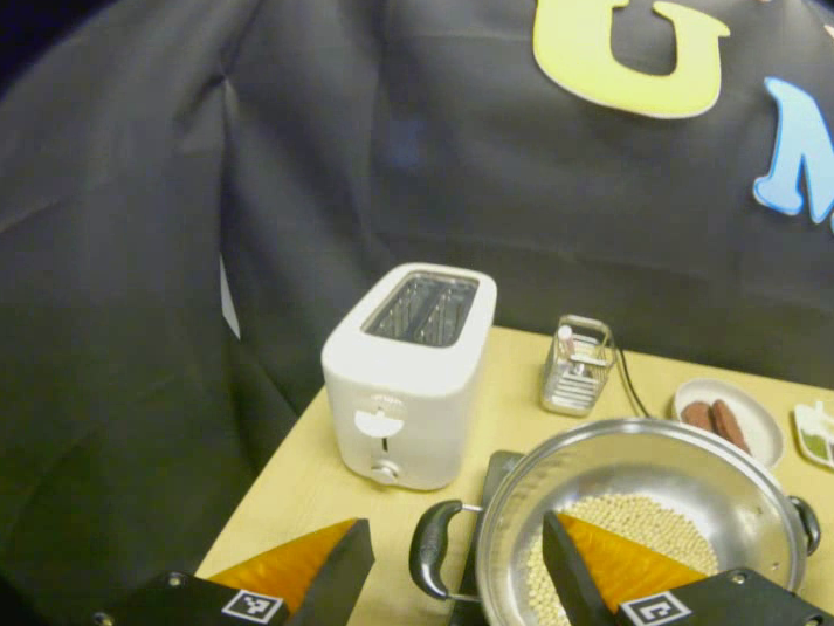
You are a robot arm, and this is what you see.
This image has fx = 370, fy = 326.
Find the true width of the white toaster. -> 12.8 cm
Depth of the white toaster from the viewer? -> 27.4 cm
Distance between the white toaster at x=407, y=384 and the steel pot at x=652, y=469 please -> 24.0 cm
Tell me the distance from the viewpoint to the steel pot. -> 29.7 cm
